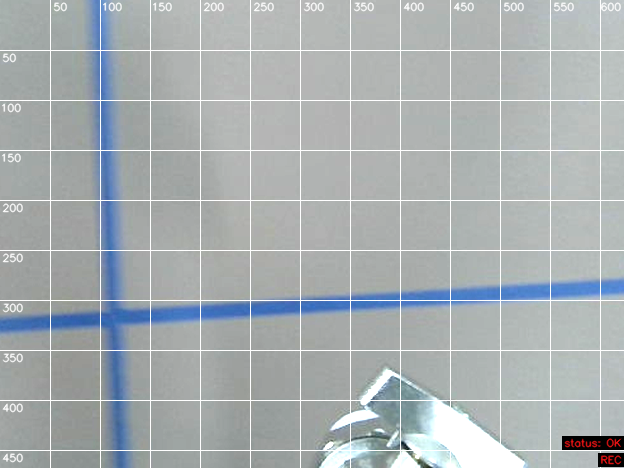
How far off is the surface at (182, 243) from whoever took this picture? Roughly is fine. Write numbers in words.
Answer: thirty-seven centimetres
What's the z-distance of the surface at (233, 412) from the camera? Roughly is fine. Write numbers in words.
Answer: thirty-eight centimetres
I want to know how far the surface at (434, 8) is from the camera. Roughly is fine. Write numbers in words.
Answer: thirty-five centimetres
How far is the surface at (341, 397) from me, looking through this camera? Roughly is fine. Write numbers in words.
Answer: thirty-eight centimetres
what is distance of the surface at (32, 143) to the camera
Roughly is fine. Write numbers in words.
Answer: thirty-seven centimetres
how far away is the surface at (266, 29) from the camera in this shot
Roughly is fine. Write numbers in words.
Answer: thirty-six centimetres
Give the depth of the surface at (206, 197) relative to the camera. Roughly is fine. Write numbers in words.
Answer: thirty-seven centimetres
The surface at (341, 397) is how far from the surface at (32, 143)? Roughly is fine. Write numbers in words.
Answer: twenty-five centimetres
